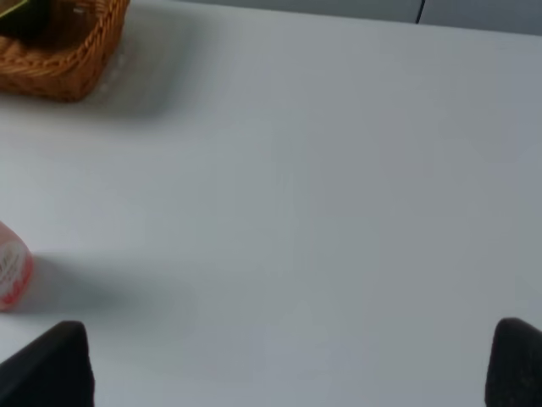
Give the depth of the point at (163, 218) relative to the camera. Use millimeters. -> ~446 millimeters
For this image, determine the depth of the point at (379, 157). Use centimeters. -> ~49.5 centimeters
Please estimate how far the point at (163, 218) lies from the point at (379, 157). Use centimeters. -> ~21.3 centimeters
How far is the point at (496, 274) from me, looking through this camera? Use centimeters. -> ~42.3 centimeters
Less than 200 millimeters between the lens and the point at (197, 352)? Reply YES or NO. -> NO
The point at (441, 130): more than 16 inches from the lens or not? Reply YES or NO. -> YES
